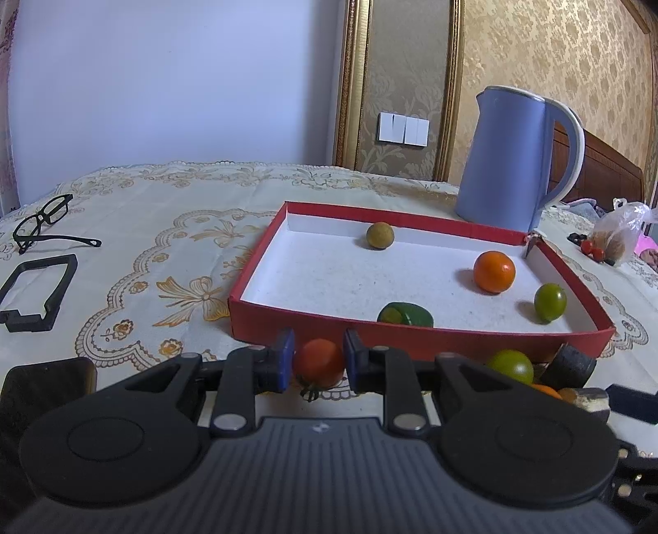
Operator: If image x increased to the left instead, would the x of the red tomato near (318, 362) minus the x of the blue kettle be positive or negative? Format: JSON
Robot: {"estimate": "positive"}
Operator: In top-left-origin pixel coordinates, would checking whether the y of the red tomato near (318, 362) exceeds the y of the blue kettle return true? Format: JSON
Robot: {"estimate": "yes"}
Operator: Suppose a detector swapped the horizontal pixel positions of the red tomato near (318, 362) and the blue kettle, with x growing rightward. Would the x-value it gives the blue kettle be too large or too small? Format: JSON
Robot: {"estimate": "too small"}
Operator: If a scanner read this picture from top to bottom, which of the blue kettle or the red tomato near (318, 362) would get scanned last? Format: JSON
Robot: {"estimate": "the red tomato"}
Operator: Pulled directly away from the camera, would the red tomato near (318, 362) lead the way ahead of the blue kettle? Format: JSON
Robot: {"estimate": "no"}
